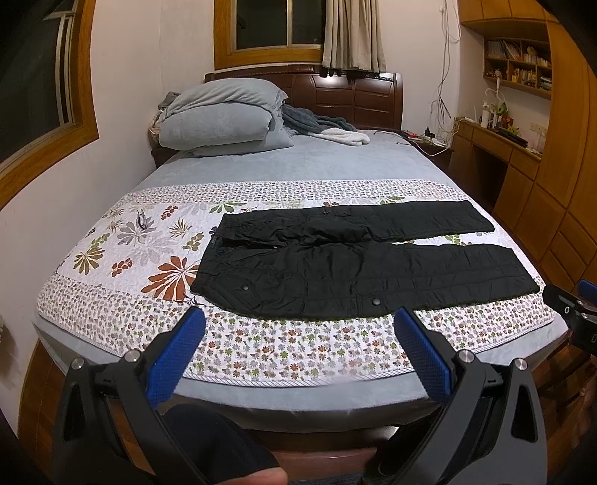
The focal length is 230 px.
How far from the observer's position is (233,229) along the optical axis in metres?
0.651

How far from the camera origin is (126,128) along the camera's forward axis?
1261 mm

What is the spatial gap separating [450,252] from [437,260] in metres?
0.067

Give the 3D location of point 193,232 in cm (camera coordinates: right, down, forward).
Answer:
(-33.3, -4.0, 66.9)

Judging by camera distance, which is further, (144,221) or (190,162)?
(190,162)

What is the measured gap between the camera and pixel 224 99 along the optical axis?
1.085 m

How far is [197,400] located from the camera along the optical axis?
30.2cm

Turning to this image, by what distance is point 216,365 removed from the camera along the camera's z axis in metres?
0.349

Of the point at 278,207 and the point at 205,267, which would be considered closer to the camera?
the point at 205,267

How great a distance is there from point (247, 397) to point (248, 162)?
3.648 ft

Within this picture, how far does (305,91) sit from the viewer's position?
170.8 centimetres

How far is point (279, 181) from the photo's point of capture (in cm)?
96.8

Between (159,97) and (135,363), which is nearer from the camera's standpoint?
(135,363)

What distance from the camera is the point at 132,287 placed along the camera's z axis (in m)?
0.464

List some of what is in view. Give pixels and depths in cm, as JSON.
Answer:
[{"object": "floral quilt", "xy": [261, 347], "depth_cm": 38.6}]

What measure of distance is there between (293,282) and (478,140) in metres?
2.367

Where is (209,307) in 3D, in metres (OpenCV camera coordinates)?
(-0.190, 0.130, 0.447)

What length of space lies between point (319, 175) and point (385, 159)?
1.576ft
